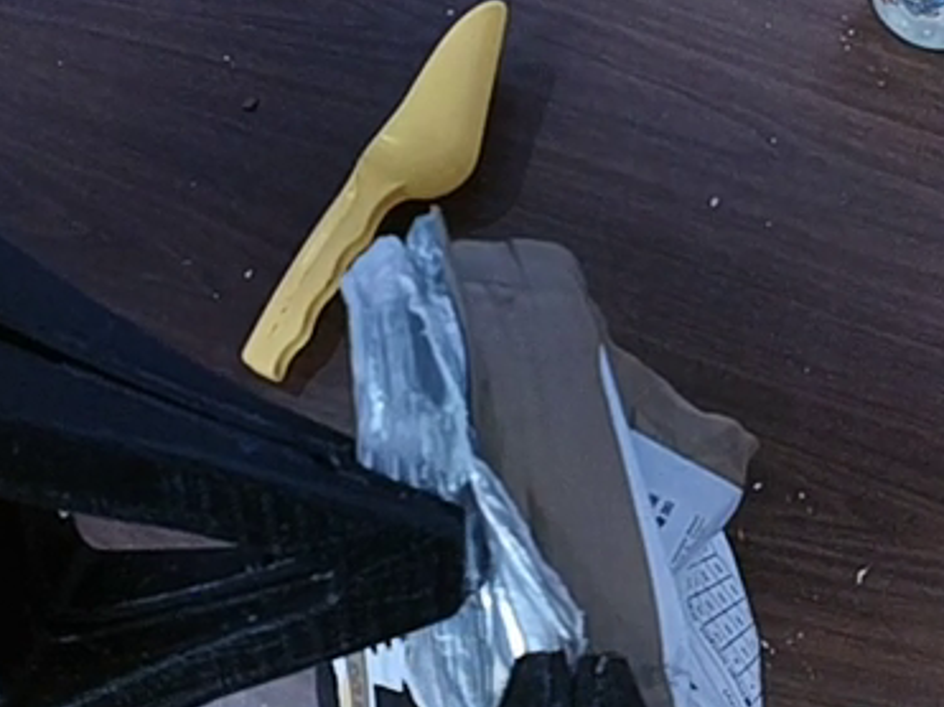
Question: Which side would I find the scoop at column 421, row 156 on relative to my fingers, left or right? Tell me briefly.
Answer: The answer is left.

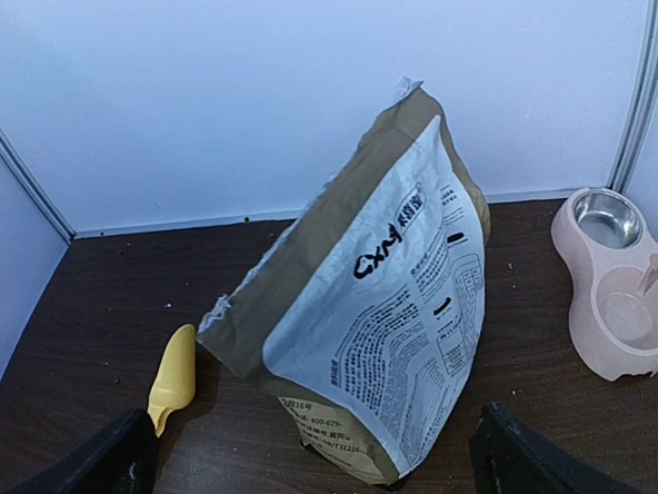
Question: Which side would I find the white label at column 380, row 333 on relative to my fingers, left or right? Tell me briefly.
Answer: The answer is right.

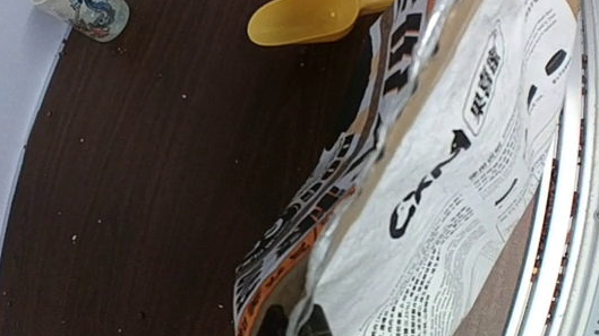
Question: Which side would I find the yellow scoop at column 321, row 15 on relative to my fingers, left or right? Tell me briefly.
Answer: The answer is right.

